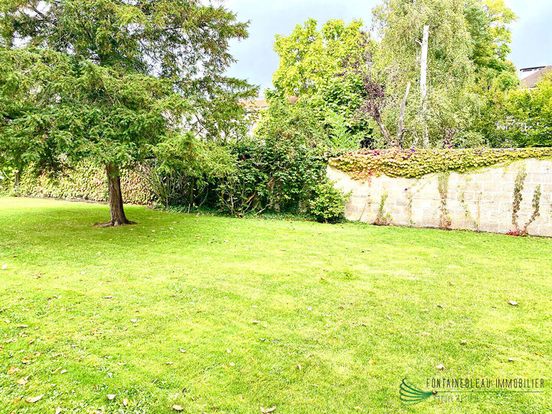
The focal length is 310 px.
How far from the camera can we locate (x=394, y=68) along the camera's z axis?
13.3 metres

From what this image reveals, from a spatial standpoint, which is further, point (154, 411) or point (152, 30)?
point (152, 30)

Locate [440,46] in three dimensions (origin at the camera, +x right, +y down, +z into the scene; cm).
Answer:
(705, -687, 1325)

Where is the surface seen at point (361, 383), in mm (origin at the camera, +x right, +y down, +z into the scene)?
(620, 1279, 2234)

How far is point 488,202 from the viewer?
818 cm

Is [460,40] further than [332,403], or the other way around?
[460,40]

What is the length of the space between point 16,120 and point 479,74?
74.0 ft

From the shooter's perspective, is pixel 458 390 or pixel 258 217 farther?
pixel 258 217

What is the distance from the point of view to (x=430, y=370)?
7.86 feet

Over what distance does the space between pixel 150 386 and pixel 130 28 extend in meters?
7.05

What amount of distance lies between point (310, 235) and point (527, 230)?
5553 mm

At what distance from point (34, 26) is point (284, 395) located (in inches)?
340

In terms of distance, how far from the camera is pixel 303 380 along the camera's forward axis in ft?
7.43

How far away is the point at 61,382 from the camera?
85.1 inches

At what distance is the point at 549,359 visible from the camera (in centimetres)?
253

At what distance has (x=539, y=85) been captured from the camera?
14.6 meters

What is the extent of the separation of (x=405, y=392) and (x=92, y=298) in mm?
3349

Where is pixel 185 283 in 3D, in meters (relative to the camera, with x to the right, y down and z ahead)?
(-1.21, 1.03, 4.12)

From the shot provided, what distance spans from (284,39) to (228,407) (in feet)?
90.5

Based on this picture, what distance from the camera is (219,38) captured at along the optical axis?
7.61 m

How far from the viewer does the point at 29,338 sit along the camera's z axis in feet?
8.87

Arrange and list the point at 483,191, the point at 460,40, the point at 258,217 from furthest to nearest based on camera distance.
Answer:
the point at 460,40 → the point at 258,217 → the point at 483,191

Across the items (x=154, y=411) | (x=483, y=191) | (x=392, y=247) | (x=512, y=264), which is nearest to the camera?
(x=154, y=411)
